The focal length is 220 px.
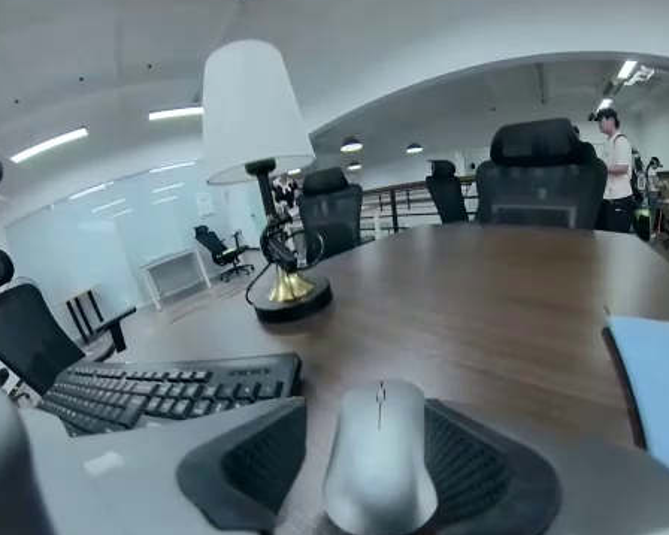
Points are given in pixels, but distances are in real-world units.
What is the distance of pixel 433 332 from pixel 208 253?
5.15 m

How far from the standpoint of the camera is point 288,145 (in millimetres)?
267

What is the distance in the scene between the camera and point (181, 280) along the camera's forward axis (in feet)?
13.69

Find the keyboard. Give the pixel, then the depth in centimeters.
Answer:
(172, 387), 17.9 centimeters

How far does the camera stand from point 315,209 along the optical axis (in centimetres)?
173.8

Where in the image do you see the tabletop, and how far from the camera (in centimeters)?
[514, 311], 21.5 centimeters

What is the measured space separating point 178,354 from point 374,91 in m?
3.49

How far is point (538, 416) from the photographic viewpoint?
96mm

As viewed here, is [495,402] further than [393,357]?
No

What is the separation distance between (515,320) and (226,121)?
0.42 m

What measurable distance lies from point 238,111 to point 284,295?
0.856ft

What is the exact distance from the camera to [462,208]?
6.352ft

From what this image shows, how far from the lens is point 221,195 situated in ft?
15.58

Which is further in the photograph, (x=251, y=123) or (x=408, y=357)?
(x=251, y=123)

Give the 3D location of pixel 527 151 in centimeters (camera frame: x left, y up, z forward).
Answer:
(-71.9, 46.8, 63.7)

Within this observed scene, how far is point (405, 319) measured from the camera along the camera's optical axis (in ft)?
0.86

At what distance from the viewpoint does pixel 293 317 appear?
1.049 ft

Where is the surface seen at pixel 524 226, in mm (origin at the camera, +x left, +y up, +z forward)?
(-635, 154, 604)

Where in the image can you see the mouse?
(374,471)

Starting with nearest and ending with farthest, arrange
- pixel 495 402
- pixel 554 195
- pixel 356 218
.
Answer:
pixel 495 402 < pixel 554 195 < pixel 356 218
